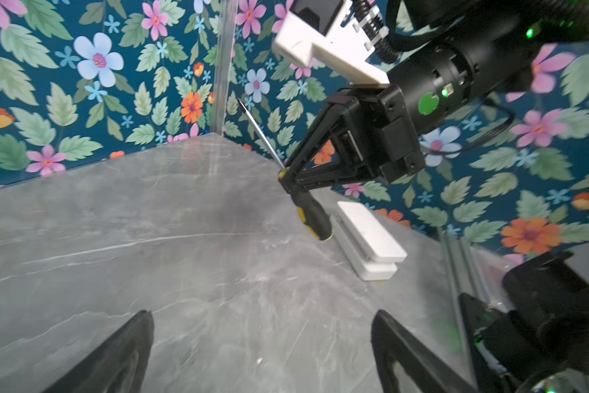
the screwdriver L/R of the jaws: right
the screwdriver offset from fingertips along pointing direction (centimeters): 12
